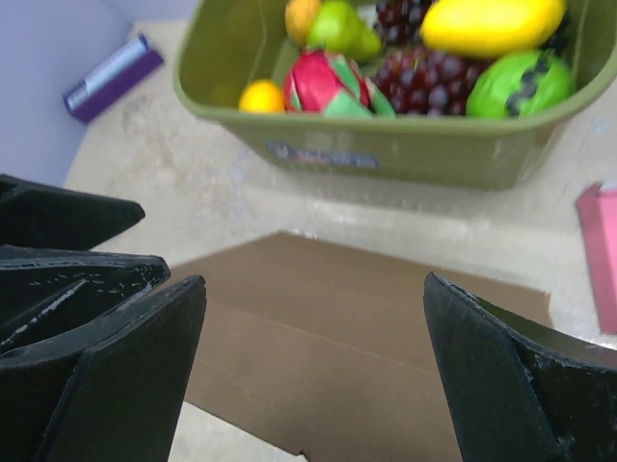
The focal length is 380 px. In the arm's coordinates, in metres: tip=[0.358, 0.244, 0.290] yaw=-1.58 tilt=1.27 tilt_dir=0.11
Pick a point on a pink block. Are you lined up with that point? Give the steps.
Pink block: at (596, 204)
Going straight down, the gripper lands at: (410, 343)
Offset right in the image ≈ 0.182 m
Offset up in the image ≈ 0.116 m
Image right, in the arm's axes = (cos(yaw), sin(yaw)) = (cos(-1.58), sin(-1.58)) = (-0.009, -1.000)
Image up, in the arm's axes = (-sin(yaw), cos(yaw)) = (1.000, -0.009)
Move = offset right × image right + offset up × image up = 0.182 × (-0.009, -1.000) + 0.116 × (1.000, -0.009) = (0.114, -0.183) m
Target = tip + move = (0.358, 0.244) + (0.114, -0.183) = (0.472, 0.061) m
Distance to move = √(0.114² + (-0.183)²) = 0.216 m
Lined up (within 0.02 m)? 0.216 ≥ 0.02, so no
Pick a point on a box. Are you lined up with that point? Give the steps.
Box: at (236, 43)
Going straight down, the gripper lands at: (410, 343)
Offset right in the image ≈ -0.158 m
Offset up in the image ≈ 0.343 m
Image right, in the arm's axes = (cos(yaw), sin(yaw)) = (cos(-1.58), sin(-1.58)) = (-0.009, -1.000)
Image up, in the arm's axes = (-sin(yaw), cos(yaw)) = (1.000, -0.009)
Move = offset right × image right + offset up × image up = -0.158 × (-0.009, -1.000) + 0.343 × (1.000, -0.009) = (0.344, 0.155) m
Target = tip + move = (0.358, 0.244) + (0.344, 0.155) = (0.702, 0.399) m
Distance to move = √(0.344² + 0.155²) = 0.377 m
Lined up (within 0.02 m)? 0.377 ≥ 0.02, so no
